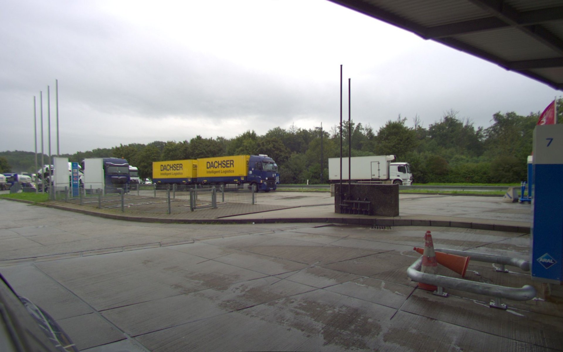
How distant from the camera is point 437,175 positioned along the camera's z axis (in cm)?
4095

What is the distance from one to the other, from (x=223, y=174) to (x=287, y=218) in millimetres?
24776

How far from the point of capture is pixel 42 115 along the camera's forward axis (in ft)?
93.0

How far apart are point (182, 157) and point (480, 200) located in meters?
54.1

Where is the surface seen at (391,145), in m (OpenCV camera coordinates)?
(16.54, -4.11, 42.34)

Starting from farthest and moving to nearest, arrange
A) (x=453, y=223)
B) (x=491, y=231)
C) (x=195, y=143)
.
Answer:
(x=195, y=143) → (x=453, y=223) → (x=491, y=231)

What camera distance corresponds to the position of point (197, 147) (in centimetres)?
6013

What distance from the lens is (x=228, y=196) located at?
1597cm

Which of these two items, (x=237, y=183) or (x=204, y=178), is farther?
(x=204, y=178)

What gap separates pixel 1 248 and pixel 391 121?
4607 centimetres

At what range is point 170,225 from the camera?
9769mm

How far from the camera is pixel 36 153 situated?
98.6 feet

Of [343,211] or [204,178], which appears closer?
[343,211]

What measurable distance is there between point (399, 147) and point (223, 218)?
37.9 metres

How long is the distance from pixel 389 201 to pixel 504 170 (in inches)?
1444

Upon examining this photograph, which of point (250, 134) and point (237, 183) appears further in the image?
point (250, 134)

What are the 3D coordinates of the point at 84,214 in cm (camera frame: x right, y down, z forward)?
(-877, 175, 1334)

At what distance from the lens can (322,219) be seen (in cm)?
952

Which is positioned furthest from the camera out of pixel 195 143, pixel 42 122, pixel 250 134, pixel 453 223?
pixel 195 143

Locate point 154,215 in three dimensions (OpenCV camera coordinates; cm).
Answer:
(-470, 149, 1124)

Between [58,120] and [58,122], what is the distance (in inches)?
7.6

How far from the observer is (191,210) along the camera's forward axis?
1177cm

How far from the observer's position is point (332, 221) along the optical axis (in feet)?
31.1
